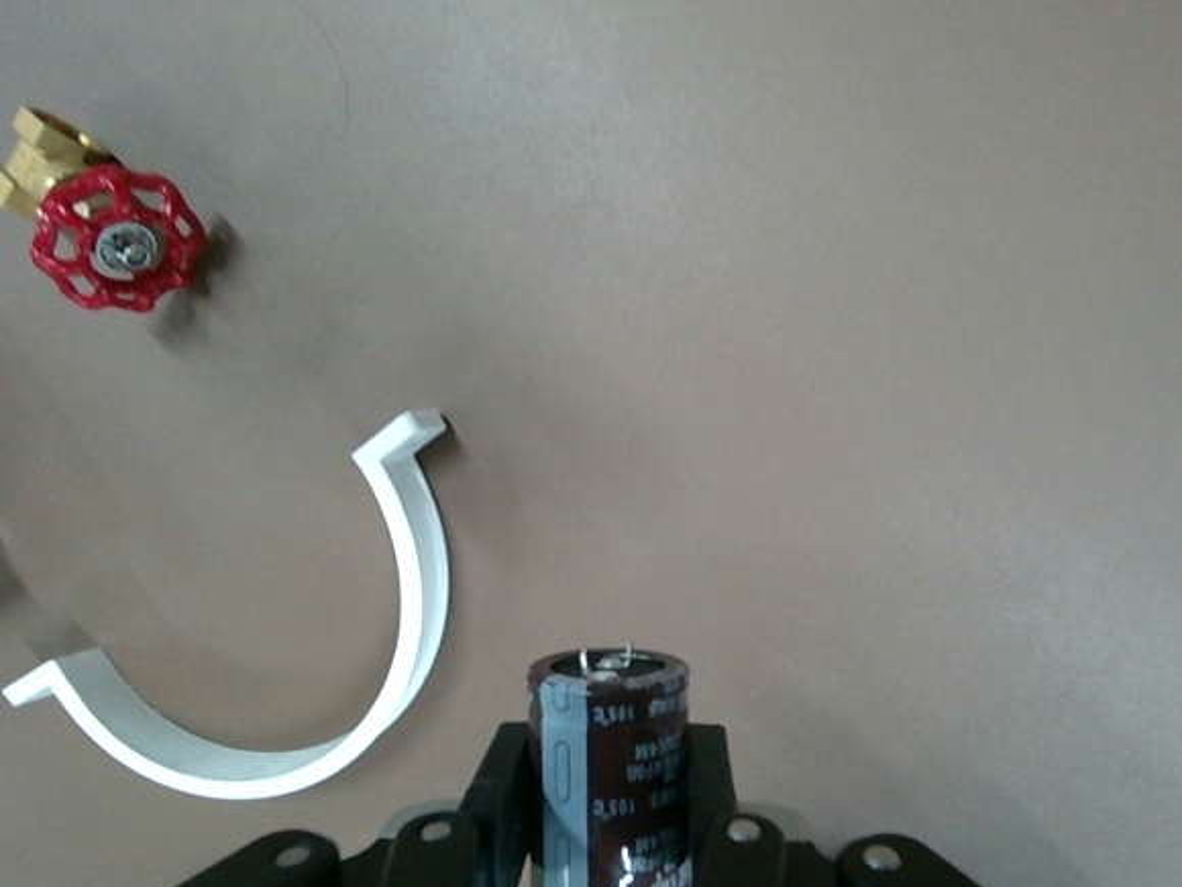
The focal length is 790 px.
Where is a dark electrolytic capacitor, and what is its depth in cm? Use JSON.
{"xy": [608, 708], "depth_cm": 13.0}
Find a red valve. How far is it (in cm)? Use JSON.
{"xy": [137, 249], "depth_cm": 26.2}
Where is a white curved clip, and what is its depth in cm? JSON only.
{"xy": [196, 765], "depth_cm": 29.8}
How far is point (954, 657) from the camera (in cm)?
27.0
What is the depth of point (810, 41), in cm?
25.2
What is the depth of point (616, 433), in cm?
27.6
